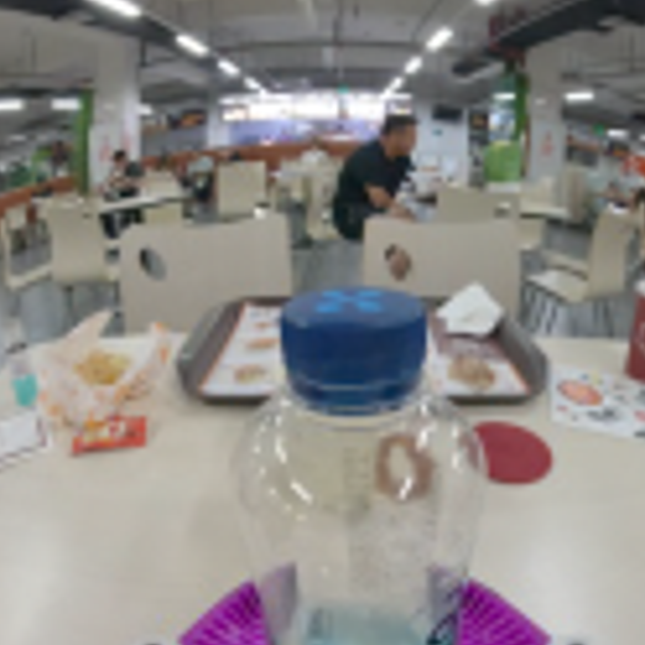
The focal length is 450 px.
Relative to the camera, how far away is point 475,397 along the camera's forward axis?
442mm

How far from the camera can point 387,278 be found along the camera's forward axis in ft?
2.649

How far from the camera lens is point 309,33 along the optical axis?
579.4cm

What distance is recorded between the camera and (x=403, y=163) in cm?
250.0

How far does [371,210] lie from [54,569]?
2462 mm

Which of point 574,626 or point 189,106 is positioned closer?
point 574,626

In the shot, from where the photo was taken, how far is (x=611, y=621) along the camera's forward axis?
0.201 metres

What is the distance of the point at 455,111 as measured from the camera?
7.050 m

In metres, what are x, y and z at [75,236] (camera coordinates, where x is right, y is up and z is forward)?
(-1.238, 0.479, 2.010)

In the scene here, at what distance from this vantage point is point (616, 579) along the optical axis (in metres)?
0.231

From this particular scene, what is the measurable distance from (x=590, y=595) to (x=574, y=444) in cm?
18.3

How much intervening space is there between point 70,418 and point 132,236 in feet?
1.738

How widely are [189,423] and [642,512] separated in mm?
431

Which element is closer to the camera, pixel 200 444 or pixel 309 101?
pixel 200 444

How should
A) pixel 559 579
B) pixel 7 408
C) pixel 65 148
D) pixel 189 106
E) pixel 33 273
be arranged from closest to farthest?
pixel 559 579 → pixel 7 408 → pixel 33 273 → pixel 65 148 → pixel 189 106

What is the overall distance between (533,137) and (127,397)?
267.88 inches

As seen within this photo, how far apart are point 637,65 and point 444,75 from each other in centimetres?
345.2

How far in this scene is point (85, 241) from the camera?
2021 mm

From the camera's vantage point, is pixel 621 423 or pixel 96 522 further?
pixel 621 423

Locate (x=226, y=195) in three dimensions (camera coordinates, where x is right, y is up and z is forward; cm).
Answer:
(-85.2, 114.1, 384.6)

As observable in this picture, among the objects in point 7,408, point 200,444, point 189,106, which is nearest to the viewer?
point 200,444

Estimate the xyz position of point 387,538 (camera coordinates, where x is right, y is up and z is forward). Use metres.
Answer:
(0.012, -0.040, 0.078)

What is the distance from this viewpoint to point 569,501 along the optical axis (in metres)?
0.312
